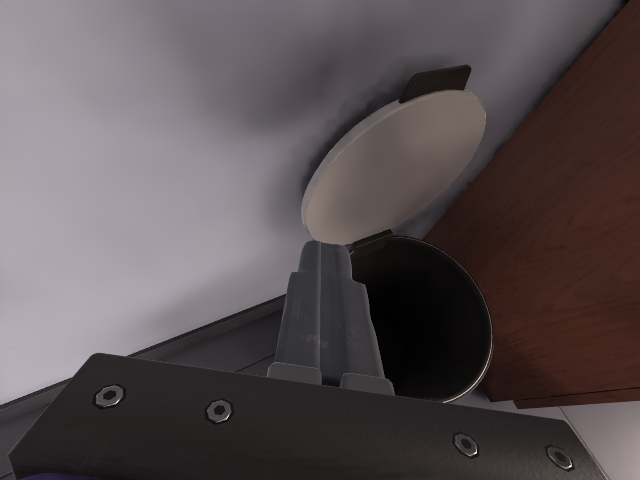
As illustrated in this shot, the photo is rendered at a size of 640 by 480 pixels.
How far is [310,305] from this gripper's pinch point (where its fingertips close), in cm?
5.1

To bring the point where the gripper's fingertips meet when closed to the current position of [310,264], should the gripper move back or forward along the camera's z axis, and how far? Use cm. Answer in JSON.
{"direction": "back", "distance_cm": 2.7}

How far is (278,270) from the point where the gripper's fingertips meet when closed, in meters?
0.462

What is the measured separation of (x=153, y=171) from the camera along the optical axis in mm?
286

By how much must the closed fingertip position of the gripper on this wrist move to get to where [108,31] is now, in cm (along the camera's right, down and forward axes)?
(-11.9, -13.0, 3.4)

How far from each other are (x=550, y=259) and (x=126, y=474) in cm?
62.4

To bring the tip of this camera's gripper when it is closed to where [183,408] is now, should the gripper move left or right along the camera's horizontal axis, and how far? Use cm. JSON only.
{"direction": "left", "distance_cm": 2.3}

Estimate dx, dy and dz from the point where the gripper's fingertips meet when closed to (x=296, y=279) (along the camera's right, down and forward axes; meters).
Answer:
(-0.009, 0.000, -0.039)

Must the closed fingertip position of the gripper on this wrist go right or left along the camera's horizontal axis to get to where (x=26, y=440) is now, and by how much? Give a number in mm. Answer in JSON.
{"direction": "left", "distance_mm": 41}

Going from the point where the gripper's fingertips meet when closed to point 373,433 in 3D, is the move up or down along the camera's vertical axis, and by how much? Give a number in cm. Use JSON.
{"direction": "down", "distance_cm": 2.0}

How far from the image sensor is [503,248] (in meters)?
0.606

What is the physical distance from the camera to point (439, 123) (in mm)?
351

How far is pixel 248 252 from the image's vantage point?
0.493 m

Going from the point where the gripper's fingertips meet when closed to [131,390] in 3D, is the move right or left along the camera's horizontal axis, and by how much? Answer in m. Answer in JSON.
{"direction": "left", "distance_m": 0.032}

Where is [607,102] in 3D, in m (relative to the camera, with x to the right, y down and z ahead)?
(0.347, -0.166, 0.403)

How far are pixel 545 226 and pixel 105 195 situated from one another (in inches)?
23.02

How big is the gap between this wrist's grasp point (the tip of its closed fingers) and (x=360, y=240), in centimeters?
35.5

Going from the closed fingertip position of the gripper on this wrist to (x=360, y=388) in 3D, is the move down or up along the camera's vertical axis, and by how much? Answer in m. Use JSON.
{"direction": "down", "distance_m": 0.020}

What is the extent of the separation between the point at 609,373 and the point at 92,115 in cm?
70.9

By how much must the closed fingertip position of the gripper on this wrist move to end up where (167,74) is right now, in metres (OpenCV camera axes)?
(-0.102, -0.123, 0.069)
